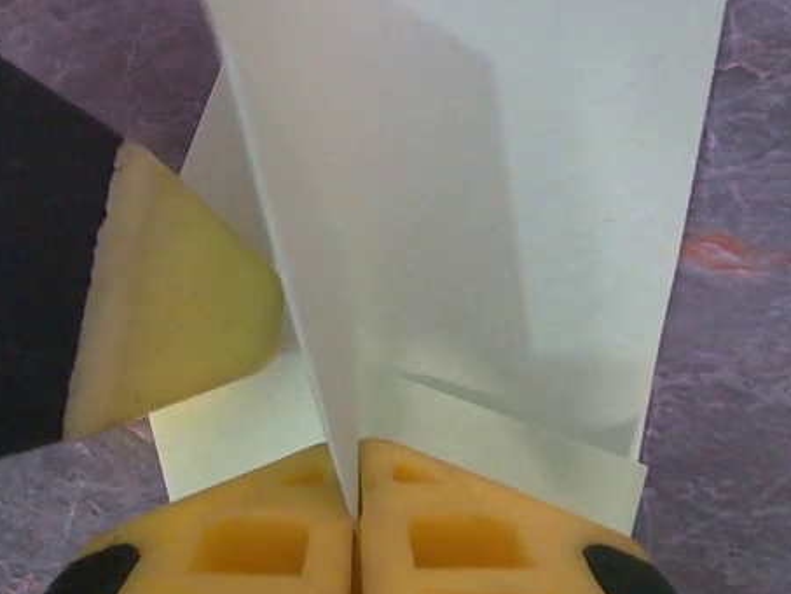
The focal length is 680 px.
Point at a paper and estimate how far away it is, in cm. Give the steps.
Location: (468, 82)
Edge pixels: (188, 161), (686, 208)
Size in pixels = √((686 − 188)² + (208 − 161)²) = 500 px
Real size ≈ 9.6 cm
Distance from the camera = focal length × real size / size in pixels = 680 × 9.6 / 500 = 13.1 cm
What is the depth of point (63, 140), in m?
0.079
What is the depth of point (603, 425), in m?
0.099
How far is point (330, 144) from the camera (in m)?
0.133
